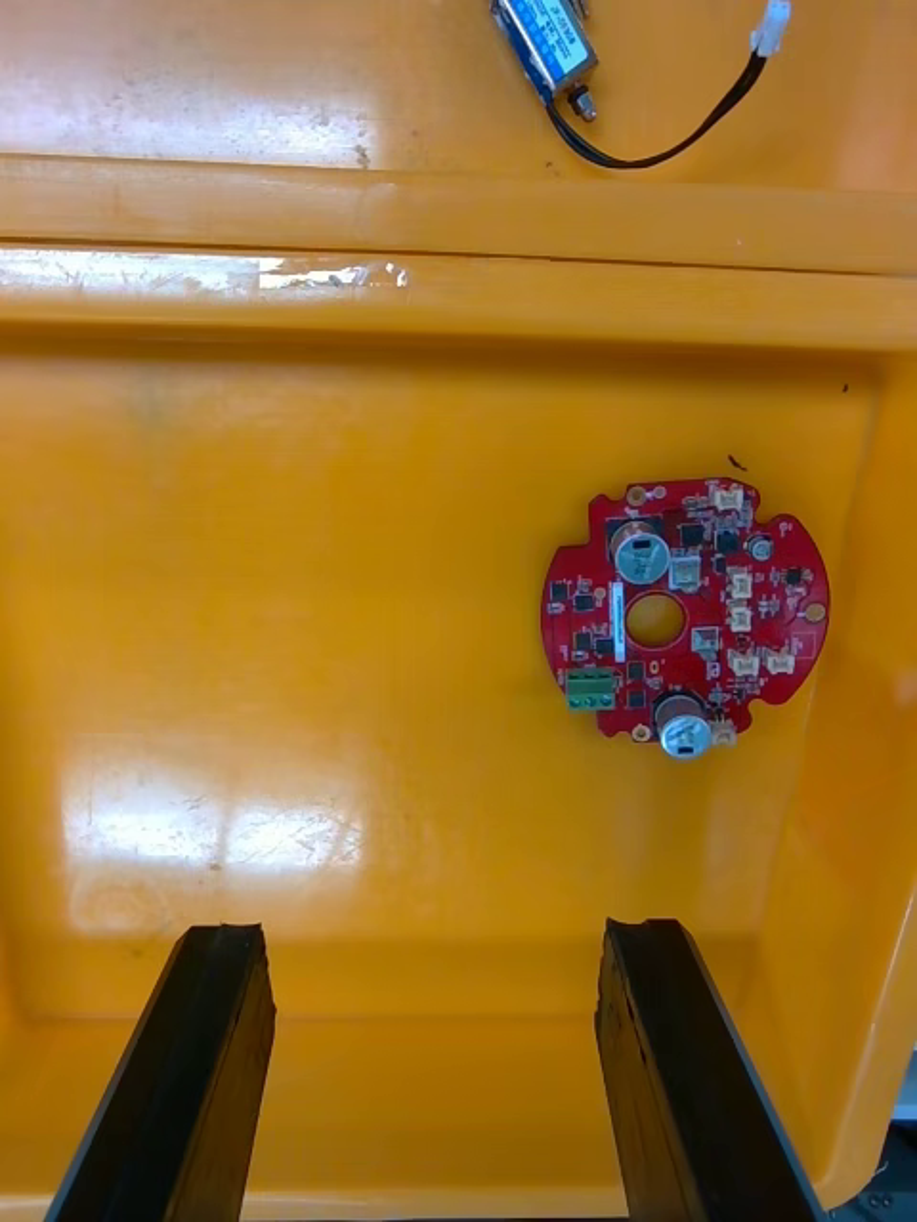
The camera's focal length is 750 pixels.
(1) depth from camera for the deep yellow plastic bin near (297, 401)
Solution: Looks like 22.7 cm.
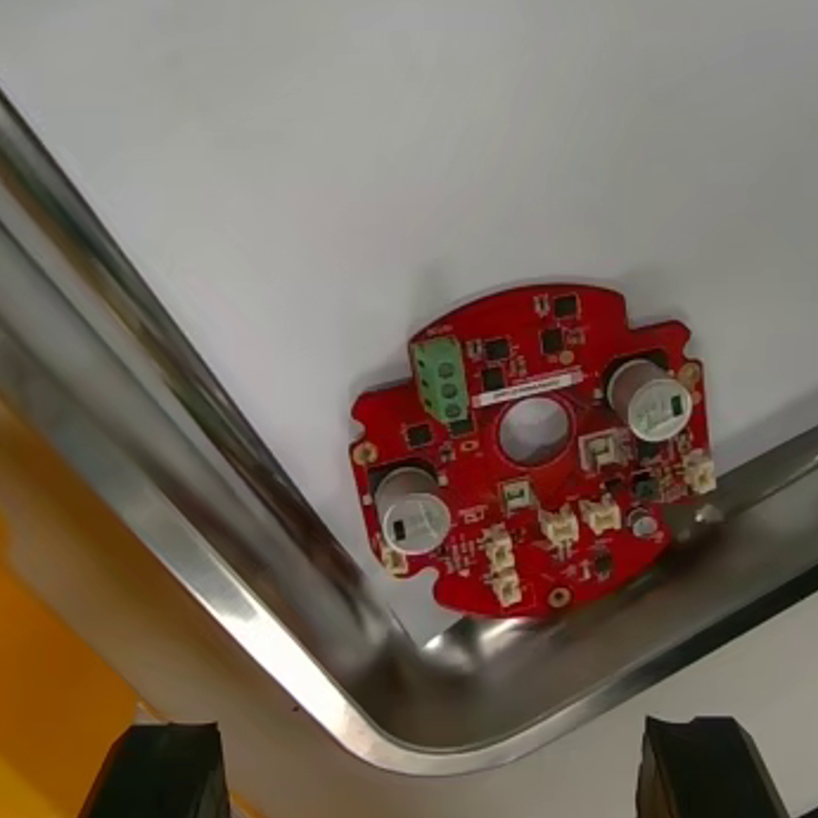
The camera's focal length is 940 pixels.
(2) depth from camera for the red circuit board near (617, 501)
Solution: Looks like 24.1 cm.
